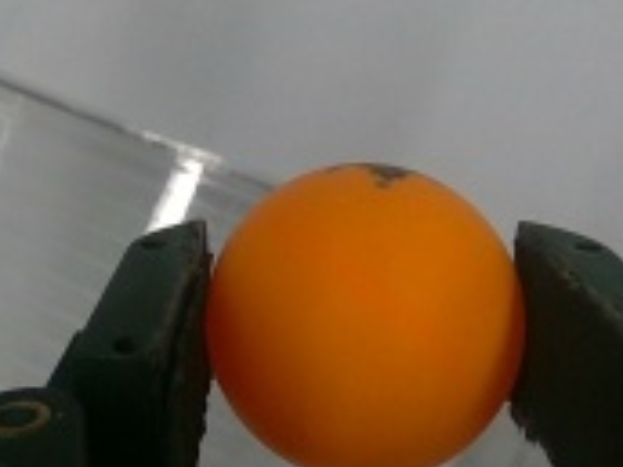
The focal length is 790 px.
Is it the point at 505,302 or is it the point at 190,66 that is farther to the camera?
the point at 190,66

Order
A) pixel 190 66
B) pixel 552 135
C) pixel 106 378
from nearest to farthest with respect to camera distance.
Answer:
pixel 106 378, pixel 552 135, pixel 190 66

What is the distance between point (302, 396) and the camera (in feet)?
0.258

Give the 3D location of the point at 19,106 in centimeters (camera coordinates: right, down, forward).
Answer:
(-10.3, -4.5, 27.5)

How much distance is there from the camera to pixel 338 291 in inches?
3.06

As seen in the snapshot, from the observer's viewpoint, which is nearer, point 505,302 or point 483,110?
point 505,302

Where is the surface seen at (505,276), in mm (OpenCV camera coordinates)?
(21, 5, 86)

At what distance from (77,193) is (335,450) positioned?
209mm

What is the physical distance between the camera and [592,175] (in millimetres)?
242

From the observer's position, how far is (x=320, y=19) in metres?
0.260

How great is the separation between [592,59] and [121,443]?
0.215 meters

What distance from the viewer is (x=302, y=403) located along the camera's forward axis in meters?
0.079

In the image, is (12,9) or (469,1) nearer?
(469,1)

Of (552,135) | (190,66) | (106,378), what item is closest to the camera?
(106,378)

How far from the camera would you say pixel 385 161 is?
0.254 meters

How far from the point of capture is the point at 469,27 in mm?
251

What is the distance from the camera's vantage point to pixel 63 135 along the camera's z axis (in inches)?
10.67

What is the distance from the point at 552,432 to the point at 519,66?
184 mm

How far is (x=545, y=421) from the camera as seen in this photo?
8.5 centimetres

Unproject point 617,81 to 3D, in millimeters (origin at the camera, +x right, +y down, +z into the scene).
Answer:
(93, -46, 242)

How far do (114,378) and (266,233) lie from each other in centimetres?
2.3

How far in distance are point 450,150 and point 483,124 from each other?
0.042ft
